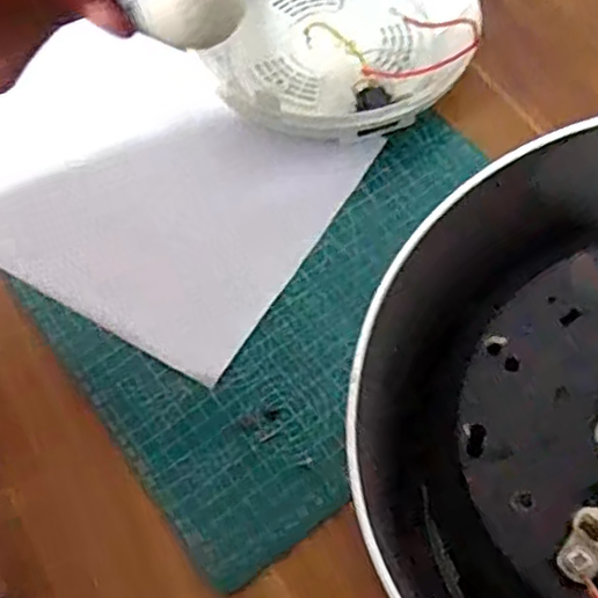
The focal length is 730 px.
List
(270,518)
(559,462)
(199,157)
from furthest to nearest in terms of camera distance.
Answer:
(199,157)
(270,518)
(559,462)

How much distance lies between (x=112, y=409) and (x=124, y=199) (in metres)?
0.167

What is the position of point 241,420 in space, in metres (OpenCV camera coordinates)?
(-0.033, 0.069, 0.413)

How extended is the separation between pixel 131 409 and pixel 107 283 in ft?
0.498

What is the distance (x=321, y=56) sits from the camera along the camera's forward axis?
20.32 inches

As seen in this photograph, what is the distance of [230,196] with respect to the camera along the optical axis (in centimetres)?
52.6

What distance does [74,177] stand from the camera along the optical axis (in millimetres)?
501

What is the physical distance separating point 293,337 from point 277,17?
10.27 inches

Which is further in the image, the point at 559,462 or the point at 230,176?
the point at 230,176

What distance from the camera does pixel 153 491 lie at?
1.281 ft

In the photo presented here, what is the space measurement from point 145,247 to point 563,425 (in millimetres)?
366

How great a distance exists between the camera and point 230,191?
1.721 ft

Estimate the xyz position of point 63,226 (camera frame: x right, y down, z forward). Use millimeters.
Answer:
(-166, -51, 519)

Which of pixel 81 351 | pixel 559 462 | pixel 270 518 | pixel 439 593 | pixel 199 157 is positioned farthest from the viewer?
pixel 199 157

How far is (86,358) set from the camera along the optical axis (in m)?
0.435

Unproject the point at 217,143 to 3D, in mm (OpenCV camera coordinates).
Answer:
(-56, -107, 504)

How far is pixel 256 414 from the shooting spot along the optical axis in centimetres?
41.4

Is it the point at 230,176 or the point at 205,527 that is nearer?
the point at 205,527

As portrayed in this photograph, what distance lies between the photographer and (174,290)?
55.0 centimetres

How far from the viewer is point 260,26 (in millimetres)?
554

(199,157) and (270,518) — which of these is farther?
(199,157)

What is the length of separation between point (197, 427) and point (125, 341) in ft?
0.238

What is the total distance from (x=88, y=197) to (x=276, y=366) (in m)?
0.192
